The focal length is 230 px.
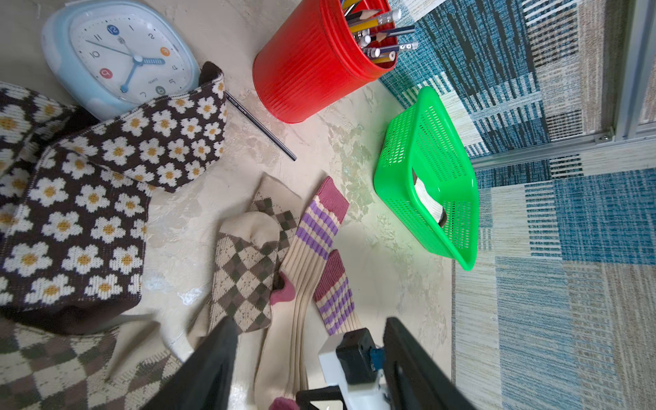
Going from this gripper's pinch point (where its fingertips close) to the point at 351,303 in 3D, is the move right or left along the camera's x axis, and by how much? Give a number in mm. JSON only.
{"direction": "right", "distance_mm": 54}

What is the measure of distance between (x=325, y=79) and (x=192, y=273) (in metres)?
0.238

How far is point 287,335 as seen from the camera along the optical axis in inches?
11.78

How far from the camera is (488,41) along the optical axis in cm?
44.9

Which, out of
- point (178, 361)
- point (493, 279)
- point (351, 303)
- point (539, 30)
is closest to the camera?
point (178, 361)

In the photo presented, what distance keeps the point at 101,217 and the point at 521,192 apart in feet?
3.130

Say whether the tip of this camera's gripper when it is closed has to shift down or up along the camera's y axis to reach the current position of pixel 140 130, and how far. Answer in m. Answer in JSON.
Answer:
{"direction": "up", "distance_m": 0.102}

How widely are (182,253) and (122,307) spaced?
6.0 cm

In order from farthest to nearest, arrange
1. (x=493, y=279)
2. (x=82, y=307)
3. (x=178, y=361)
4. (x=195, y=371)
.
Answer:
(x=493, y=279) → (x=178, y=361) → (x=82, y=307) → (x=195, y=371)

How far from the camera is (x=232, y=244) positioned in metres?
0.255

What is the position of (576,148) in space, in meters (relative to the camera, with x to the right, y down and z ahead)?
(0.712, -0.131, 0.631)

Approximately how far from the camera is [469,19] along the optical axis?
16.63 inches

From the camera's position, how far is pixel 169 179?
21.1 centimetres

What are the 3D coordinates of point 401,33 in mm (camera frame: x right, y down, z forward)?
(92, -173, 255)

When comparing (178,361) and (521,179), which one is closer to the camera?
(178,361)

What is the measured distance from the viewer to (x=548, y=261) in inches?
24.37

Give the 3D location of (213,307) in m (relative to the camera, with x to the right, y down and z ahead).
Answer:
(-0.106, 0.102, 0.232)

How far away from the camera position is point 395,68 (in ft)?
1.766

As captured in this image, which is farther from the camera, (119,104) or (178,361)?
(178,361)

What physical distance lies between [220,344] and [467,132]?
0.818 metres

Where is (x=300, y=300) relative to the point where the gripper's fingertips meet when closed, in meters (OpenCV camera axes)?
(-0.025, 0.081, 0.222)

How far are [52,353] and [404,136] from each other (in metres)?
0.492

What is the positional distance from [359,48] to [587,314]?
0.790 m

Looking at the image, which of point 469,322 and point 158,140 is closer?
point 158,140

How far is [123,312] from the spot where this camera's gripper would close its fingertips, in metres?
0.190

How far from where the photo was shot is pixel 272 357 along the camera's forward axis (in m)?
0.281

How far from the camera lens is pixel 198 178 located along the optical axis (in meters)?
0.248
